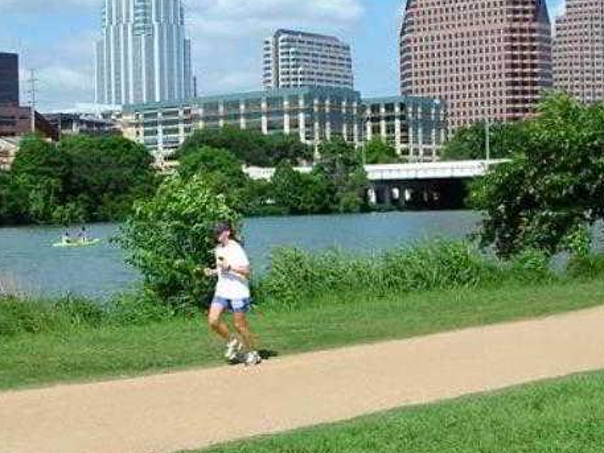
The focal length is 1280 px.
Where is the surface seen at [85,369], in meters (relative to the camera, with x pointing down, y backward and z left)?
(1.39, -12.55, 2.11)

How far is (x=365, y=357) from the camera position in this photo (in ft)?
43.6

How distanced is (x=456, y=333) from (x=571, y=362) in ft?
9.42

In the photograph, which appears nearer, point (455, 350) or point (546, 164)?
point (455, 350)

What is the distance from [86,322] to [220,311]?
6.17 meters

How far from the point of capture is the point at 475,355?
13.3 meters

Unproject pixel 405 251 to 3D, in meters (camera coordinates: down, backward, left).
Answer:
(0.48, -24.59, -1.98)

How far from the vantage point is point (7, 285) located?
2306 centimetres

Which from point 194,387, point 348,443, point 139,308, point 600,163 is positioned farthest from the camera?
point 600,163

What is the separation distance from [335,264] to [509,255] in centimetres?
747

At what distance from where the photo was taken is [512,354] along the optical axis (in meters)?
13.3

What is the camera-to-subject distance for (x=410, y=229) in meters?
72.6

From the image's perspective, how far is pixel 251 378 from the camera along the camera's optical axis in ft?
39.1

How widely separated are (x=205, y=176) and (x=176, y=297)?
3591mm

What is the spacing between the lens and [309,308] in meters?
19.7

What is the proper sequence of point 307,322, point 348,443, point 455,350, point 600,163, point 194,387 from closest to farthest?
1. point 348,443
2. point 194,387
3. point 455,350
4. point 307,322
5. point 600,163

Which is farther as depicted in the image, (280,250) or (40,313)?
(280,250)

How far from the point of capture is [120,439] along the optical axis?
900 cm

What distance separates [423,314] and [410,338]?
7.89 feet

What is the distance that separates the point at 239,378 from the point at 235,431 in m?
2.69

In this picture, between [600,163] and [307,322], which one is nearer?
[307,322]

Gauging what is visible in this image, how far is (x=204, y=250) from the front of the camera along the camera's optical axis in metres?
21.0

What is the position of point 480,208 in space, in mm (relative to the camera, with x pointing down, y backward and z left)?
(-447, -30960, -4318)
